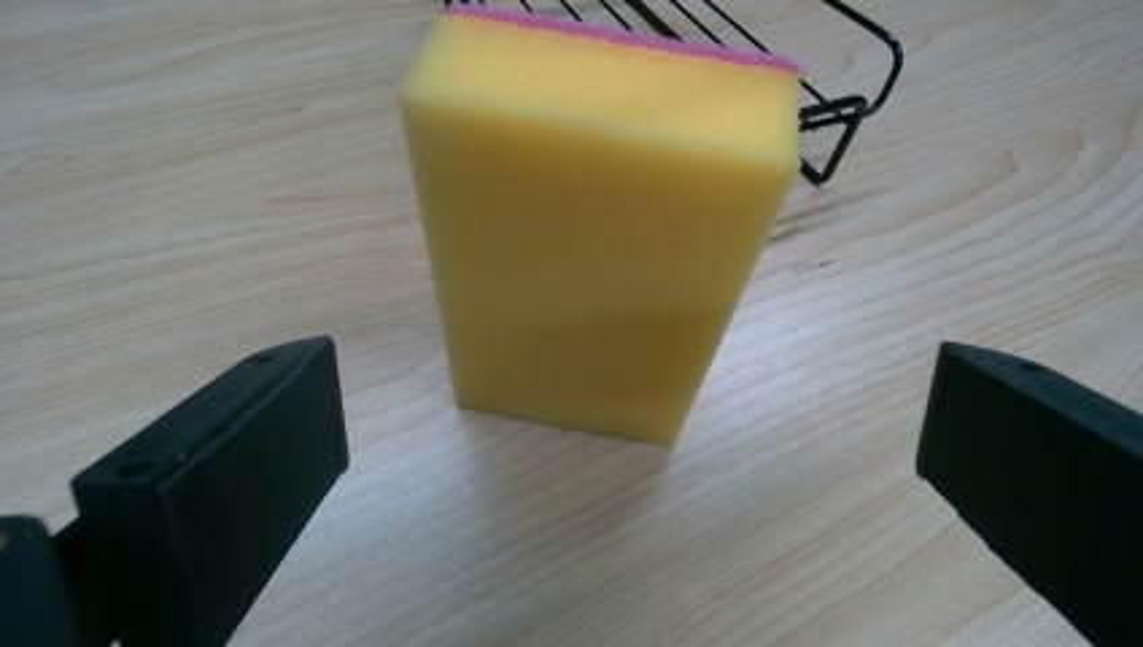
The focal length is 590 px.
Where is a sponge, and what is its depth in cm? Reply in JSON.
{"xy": [602, 141], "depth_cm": 10.1}
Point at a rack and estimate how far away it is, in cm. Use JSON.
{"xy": [826, 114], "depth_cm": 22.6}
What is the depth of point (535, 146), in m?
0.10
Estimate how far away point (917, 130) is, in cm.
29.0
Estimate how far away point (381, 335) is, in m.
0.20
